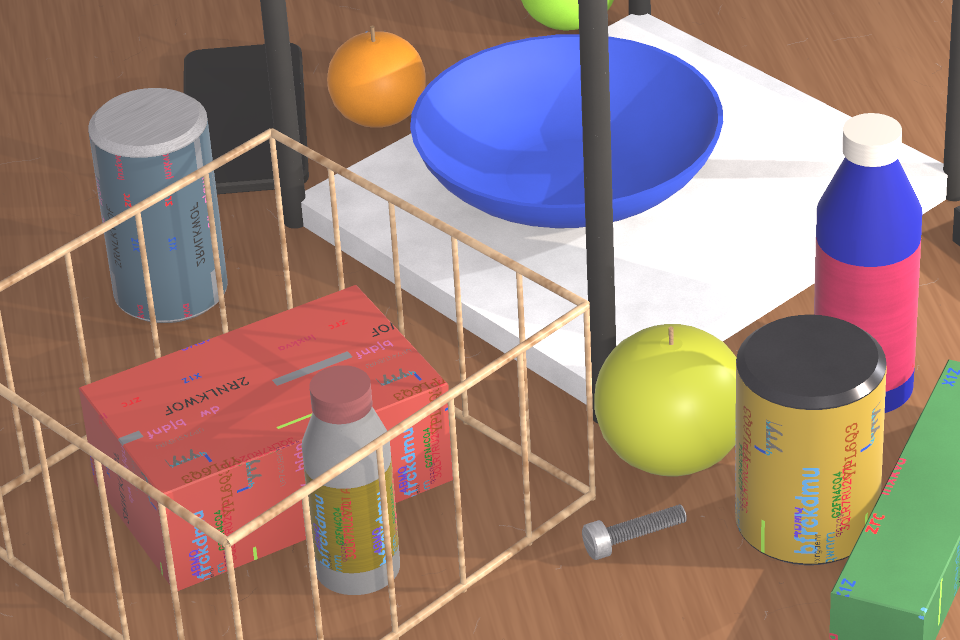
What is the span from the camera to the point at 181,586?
152.9 cm

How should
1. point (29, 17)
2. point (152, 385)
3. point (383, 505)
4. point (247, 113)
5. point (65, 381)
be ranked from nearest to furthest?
point (383, 505) < point (152, 385) < point (65, 381) < point (247, 113) < point (29, 17)

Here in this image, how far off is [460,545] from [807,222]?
34.7cm

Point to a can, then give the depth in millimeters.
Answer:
(174, 227), 1668 millimeters

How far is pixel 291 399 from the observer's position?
154.4 cm

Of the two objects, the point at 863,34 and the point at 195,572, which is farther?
the point at 863,34

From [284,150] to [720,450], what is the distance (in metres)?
0.348

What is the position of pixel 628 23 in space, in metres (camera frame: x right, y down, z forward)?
(0.095, -0.189, 1.910)

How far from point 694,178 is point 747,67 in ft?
0.409

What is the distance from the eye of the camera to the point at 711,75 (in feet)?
6.093

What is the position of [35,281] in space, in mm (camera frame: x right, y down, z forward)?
(-259, -22, 1749)

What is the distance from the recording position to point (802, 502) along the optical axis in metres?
1.493

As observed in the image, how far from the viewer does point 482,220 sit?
1.746 m

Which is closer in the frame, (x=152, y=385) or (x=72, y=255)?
(x=152, y=385)

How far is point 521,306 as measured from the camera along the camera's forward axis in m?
1.535

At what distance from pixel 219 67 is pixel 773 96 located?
1.162 feet

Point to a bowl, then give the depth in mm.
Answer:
(533,136), 1805 mm

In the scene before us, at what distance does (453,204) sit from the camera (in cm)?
176.0

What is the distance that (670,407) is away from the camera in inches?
60.41
